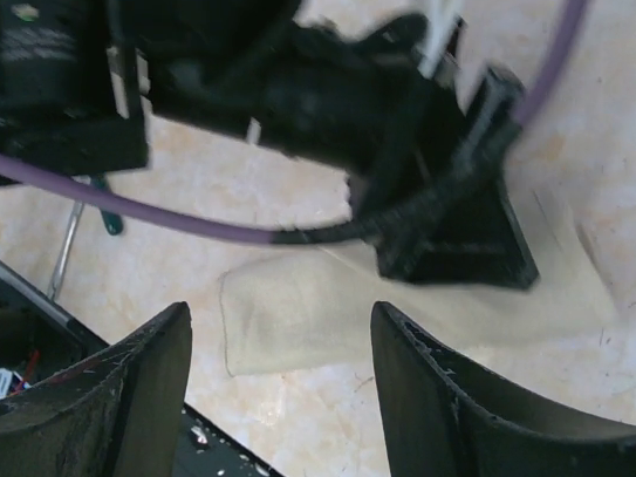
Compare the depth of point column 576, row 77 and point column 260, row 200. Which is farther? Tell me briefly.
Point column 260, row 200 is the more distant one.

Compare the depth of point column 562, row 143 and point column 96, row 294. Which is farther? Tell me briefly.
Point column 96, row 294 is the more distant one.

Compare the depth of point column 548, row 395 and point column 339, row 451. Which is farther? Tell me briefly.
Point column 339, row 451 is the more distant one.

